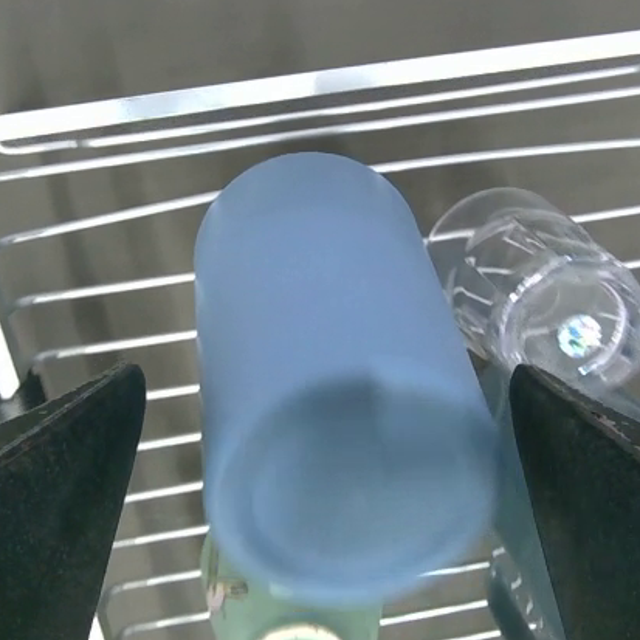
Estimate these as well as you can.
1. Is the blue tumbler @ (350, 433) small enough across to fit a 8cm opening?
Yep
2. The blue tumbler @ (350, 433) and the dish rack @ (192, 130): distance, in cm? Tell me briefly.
Best guess: 18.5cm.
